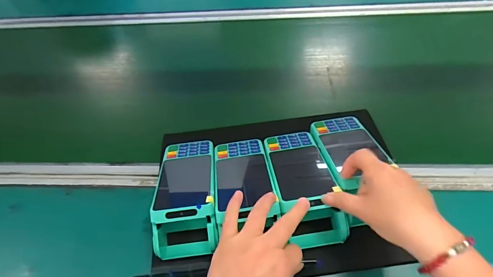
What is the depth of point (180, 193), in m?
0.388
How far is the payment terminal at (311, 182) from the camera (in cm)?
41.5
